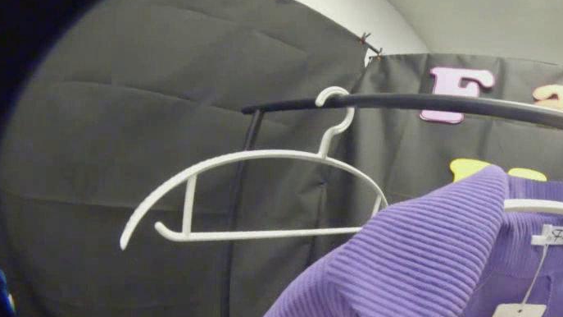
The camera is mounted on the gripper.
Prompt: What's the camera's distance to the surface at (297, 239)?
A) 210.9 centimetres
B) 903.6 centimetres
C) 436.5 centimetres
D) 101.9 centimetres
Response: D) 101.9 centimetres

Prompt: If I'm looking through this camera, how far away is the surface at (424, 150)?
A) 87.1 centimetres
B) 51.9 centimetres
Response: A) 87.1 centimetres

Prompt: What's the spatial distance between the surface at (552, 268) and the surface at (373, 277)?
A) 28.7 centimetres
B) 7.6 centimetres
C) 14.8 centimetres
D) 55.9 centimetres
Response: C) 14.8 centimetres

